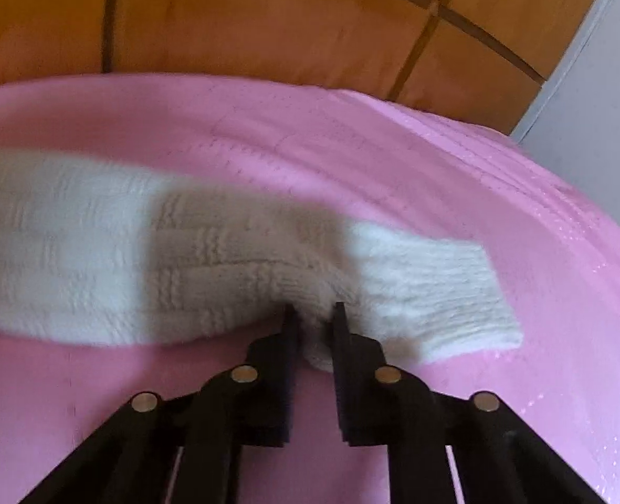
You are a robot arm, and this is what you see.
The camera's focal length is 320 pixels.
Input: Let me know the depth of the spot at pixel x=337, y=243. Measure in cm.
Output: 15.8 centimeters, roughly.
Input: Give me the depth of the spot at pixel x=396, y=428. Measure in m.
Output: That's 0.065 meters.
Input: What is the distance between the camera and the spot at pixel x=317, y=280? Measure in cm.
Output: Close to 13.1 centimeters.
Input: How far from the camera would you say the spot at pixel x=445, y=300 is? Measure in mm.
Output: 157 millimeters, roughly.
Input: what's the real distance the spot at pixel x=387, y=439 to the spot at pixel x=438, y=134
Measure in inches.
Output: Best guess: 13.9 inches.
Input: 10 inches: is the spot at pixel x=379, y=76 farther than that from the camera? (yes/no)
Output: yes
